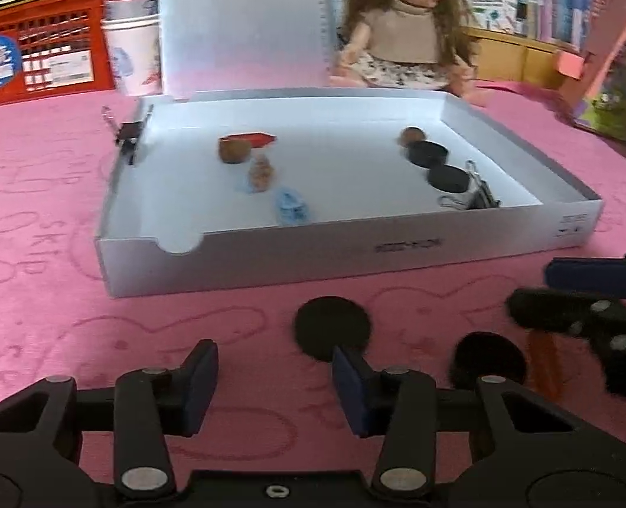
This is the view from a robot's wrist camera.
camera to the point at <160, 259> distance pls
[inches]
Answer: It's 7.4 in away.
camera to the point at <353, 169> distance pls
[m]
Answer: It's about 0.326 m away.
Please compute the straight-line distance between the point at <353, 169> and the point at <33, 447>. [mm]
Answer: Roughly 295 mm.
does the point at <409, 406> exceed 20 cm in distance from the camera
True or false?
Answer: false
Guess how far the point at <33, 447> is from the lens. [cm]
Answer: That's 5.8 cm.
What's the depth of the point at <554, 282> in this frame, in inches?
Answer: I'd say 8.4 in.
